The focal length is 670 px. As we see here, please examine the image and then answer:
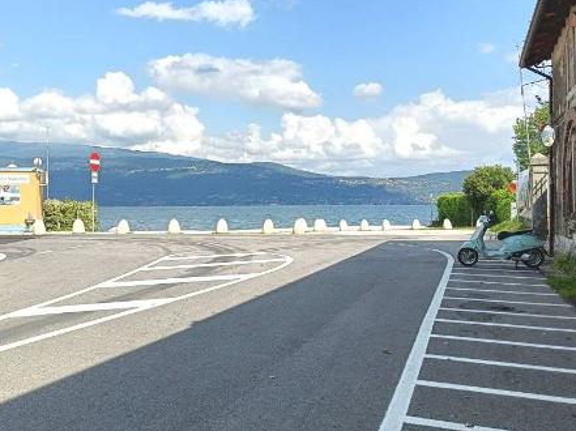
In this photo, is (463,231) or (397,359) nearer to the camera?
(397,359)

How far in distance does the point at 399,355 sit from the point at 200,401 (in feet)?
8.67

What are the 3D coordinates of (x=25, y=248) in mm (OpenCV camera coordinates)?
(-9285, 1183, 23022)

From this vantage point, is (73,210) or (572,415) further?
(73,210)

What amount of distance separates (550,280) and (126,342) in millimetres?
9901

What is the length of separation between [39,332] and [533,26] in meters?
15.3

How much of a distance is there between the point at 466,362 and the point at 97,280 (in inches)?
361

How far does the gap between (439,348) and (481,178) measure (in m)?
38.9

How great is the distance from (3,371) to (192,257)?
528 inches

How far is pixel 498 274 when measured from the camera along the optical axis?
51.8 ft

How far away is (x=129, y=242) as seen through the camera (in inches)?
1071

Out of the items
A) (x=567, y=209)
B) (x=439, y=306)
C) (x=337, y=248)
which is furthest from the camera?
(x=337, y=248)

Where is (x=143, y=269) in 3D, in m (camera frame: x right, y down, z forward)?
(-3.59, 1.34, 16.32)

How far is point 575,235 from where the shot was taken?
54.8 ft

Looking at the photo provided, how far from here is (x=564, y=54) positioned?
18.9 m

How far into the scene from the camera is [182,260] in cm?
1888

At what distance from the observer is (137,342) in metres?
7.75

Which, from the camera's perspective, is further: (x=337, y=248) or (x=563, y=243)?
(x=337, y=248)

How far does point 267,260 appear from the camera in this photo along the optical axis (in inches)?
740

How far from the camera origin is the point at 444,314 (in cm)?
1015

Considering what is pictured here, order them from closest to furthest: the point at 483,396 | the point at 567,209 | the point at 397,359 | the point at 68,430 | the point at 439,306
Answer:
1. the point at 68,430
2. the point at 483,396
3. the point at 397,359
4. the point at 439,306
5. the point at 567,209

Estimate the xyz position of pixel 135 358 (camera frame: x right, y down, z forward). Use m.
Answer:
(-1.61, 1.51, 6.97)

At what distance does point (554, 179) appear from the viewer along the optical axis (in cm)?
2046
